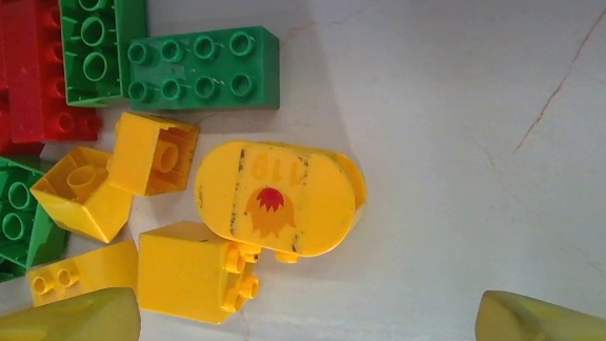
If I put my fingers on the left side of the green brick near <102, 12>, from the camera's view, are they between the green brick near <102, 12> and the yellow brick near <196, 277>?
no
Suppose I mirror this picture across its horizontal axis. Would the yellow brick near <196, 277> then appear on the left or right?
left
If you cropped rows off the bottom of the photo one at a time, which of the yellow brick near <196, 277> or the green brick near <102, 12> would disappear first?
the yellow brick
